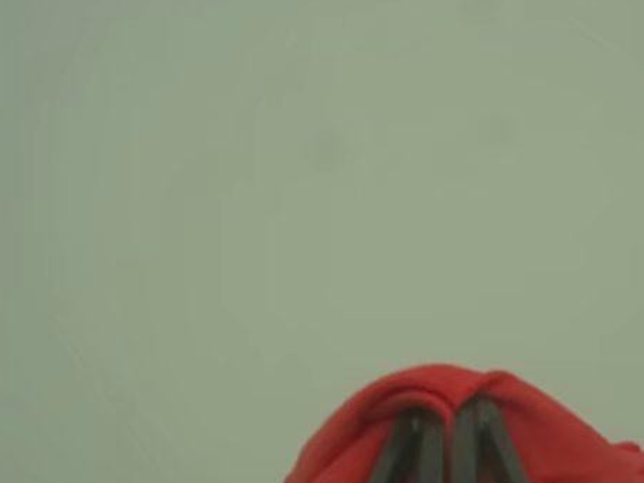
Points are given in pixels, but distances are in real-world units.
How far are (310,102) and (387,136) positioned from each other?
0.06m

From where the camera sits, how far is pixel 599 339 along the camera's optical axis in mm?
480

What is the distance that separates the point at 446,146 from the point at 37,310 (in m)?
0.32

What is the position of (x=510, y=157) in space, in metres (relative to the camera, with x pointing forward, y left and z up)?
(0.493, -0.131, 0.060)

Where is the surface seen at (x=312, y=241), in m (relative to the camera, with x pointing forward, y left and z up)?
(0.520, 0.006, 0.000)

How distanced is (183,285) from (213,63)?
0.15m

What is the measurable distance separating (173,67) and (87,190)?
104 millimetres

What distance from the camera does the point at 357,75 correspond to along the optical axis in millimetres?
513

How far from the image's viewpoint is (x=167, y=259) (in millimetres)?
536

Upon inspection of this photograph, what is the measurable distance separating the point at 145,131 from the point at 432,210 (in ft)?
0.67

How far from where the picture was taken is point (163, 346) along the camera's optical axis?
0.54m

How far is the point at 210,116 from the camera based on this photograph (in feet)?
1.74

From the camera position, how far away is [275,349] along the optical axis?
1.720ft

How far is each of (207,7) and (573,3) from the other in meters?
0.24

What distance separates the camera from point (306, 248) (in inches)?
20.49

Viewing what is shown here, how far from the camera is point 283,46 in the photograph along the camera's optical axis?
52.1cm

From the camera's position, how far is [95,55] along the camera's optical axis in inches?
21.40

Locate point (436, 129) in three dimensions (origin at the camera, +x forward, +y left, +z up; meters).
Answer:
(0.503, -0.080, 0.077)
